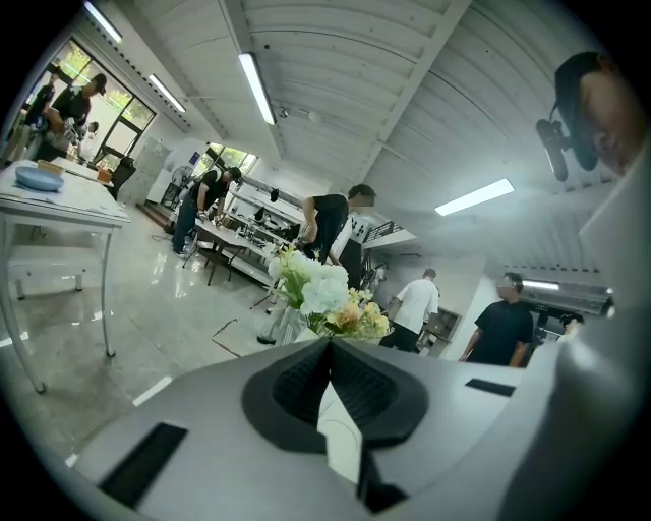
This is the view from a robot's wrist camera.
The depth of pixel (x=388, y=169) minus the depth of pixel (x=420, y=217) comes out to -0.79 m.
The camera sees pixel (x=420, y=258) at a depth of 4.31 m.
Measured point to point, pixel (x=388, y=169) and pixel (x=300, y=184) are 2.48 m apart.
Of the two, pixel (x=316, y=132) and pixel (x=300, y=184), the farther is pixel (x=300, y=184).
